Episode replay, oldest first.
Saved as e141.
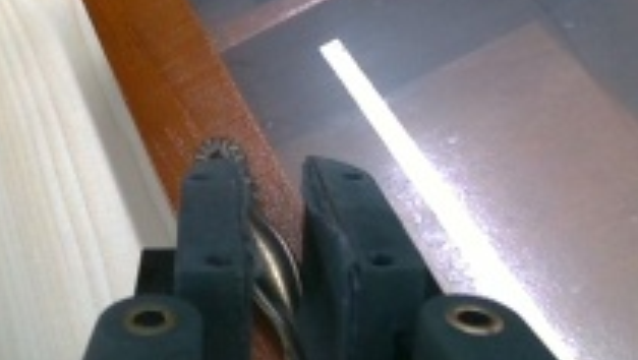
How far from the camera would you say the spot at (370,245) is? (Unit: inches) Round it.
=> about 3 inches
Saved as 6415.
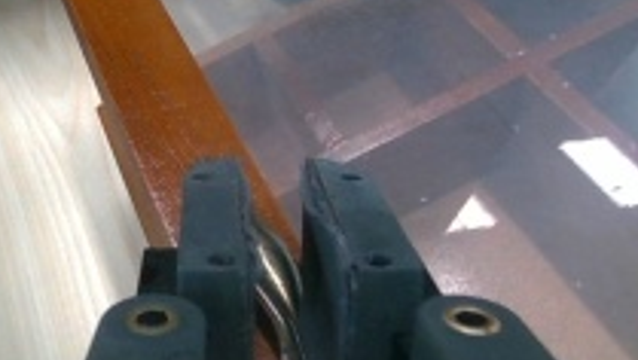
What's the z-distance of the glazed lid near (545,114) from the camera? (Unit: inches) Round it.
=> about 8 inches
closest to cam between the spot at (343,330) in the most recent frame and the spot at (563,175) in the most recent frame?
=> the spot at (343,330) in the most recent frame
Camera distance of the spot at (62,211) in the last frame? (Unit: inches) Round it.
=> about 11 inches
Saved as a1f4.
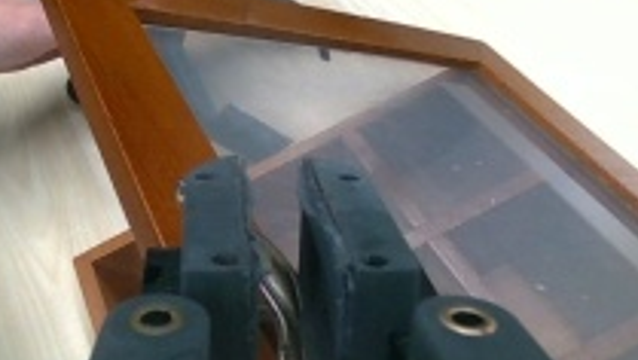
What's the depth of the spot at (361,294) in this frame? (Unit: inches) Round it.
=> about 3 inches
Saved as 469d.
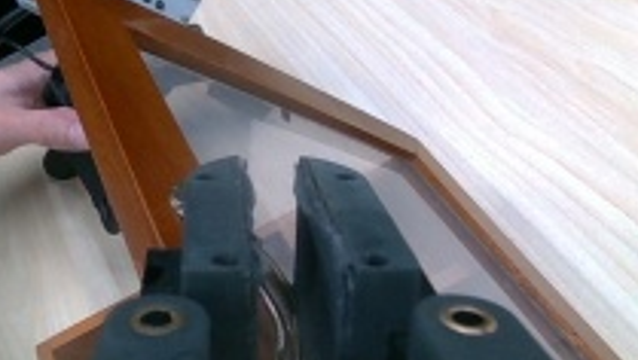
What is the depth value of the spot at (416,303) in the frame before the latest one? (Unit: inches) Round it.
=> about 3 inches
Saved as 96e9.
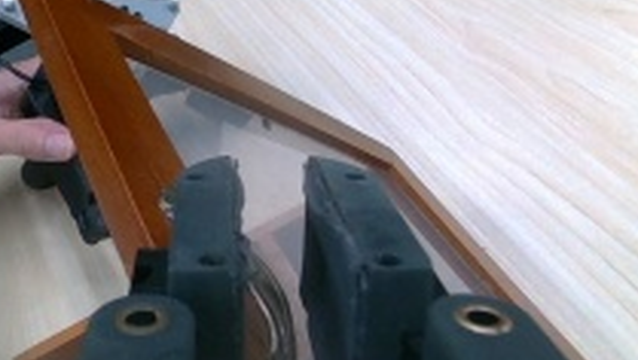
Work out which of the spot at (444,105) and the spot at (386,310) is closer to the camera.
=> the spot at (386,310)
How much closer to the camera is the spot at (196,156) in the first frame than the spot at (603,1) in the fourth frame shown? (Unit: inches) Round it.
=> 13 inches
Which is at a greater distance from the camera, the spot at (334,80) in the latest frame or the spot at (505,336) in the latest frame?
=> the spot at (334,80) in the latest frame
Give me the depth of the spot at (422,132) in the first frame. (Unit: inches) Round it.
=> about 7 inches
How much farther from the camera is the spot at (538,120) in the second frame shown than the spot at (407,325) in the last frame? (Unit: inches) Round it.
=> 5 inches
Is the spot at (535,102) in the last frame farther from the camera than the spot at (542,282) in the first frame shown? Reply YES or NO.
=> YES
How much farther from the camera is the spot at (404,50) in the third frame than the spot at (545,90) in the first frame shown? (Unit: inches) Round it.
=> 5 inches
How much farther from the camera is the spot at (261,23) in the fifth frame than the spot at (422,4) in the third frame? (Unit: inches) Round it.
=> 3 inches
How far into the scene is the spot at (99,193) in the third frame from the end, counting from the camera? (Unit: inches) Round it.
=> about 14 inches
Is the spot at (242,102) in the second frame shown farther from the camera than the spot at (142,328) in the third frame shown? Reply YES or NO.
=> YES
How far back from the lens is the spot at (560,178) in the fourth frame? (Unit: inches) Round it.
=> about 14 inches
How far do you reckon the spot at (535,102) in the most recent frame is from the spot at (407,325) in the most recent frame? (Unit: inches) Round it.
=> about 14 inches
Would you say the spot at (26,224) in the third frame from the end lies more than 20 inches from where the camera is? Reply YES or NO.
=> NO
